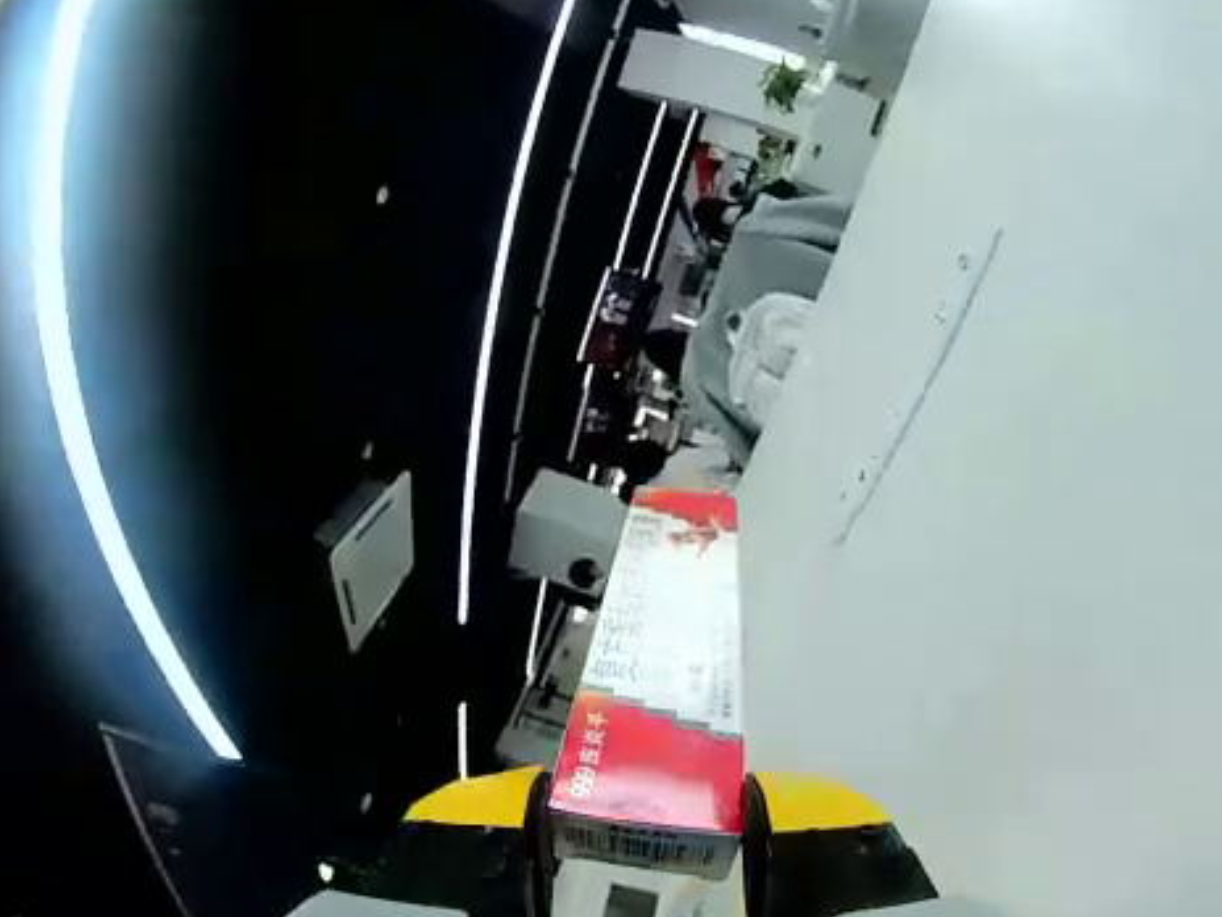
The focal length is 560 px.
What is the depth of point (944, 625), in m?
0.263
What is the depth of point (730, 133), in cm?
433.5
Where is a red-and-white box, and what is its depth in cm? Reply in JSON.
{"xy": [649, 781], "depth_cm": 10.6}
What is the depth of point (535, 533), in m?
5.091
